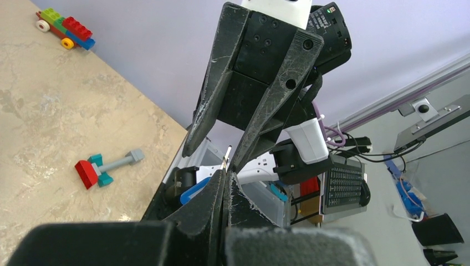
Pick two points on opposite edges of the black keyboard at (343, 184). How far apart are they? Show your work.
Real size ~ 12.3 cm
Endpoints: (341, 205), (346, 166)
Size in pixels = sqrt((346 - 341)**2 + (205 - 166)**2) = 39 px
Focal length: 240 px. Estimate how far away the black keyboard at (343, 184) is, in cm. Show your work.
Distance from the camera = focal length * real size / size in pixels = 240 * 12.3 / 39 = 75.7 cm
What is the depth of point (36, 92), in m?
0.56
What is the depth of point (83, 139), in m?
0.59
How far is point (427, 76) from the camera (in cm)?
63.7
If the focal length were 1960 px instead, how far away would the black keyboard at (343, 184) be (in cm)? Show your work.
Distance from the camera = focal length * real size / size in pixels = 1960 * 12.3 / 39 = 618.2 cm
